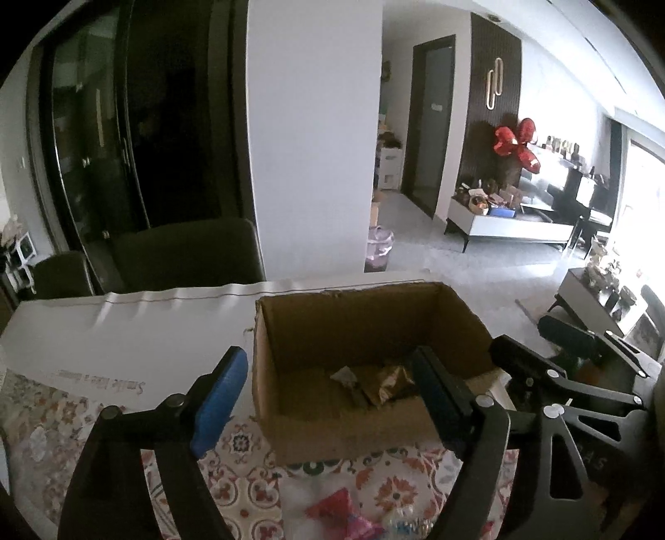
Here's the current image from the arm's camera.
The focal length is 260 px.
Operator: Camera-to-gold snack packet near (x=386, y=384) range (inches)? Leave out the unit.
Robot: 11.9
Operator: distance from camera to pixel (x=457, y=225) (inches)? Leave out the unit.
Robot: 81.9
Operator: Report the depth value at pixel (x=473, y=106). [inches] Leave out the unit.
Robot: 61.6
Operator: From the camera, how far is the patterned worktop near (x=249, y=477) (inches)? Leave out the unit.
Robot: 9.2
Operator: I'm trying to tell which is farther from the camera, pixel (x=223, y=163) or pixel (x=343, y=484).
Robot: pixel (x=223, y=163)
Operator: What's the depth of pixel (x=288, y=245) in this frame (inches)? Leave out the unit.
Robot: 53.0
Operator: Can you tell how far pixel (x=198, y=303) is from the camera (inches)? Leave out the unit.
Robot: 18.6
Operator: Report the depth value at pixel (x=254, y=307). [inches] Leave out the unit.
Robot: 18.6
